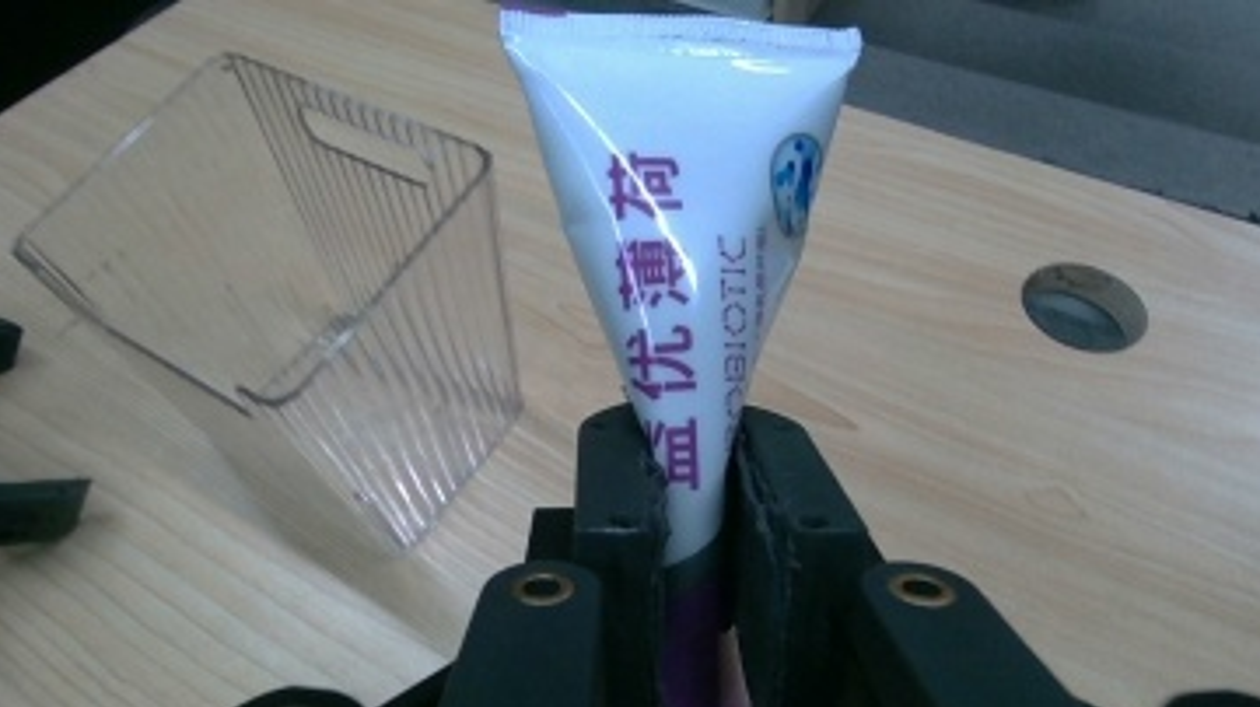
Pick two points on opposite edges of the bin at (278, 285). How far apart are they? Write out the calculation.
Physical size ≈ 15.2 cm
Edges: (155, 111), (499, 445)
Apparent size = √((499 - 155)² + (445 - 111)²) = 479 px
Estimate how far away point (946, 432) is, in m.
0.289
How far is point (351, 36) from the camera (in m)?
0.453
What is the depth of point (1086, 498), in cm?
27.1
